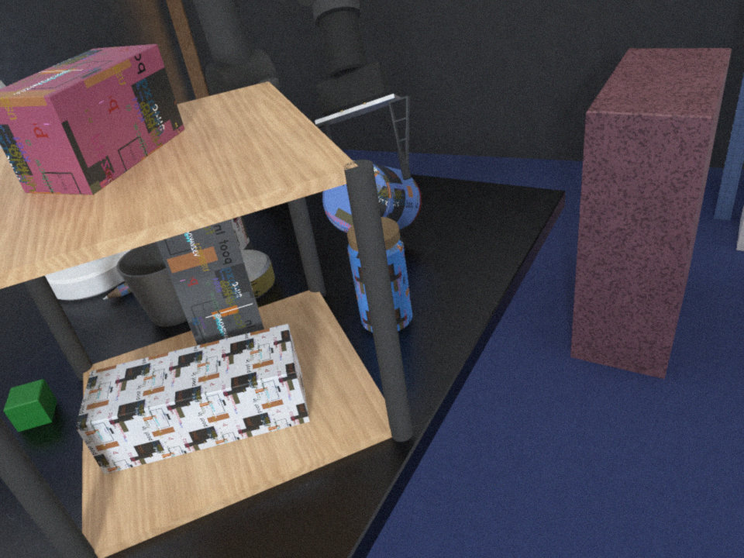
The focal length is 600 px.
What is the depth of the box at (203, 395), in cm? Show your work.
Actual span ~ 20.3 cm
Edges: (76, 428), (301, 371)
Apparent span = sqrt((301 - 76)**2 + (428 - 371)**2) = 232 px
Depth = focal length * actual span / apparent span = 600 * 20.3 / 232 = 52.5 cm
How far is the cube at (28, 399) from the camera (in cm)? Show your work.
Actual span ~ 4.7 cm
Edges: (24, 384), (36, 426)
Apparent span = sqrt((36 - 24)**2 + (426 - 384)**2) = 44 px
Depth = focal length * actual span / apparent span = 600 * 4.7 / 44 = 64.1 cm
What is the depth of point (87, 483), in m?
0.56
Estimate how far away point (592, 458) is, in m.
1.63
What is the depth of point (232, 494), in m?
0.53
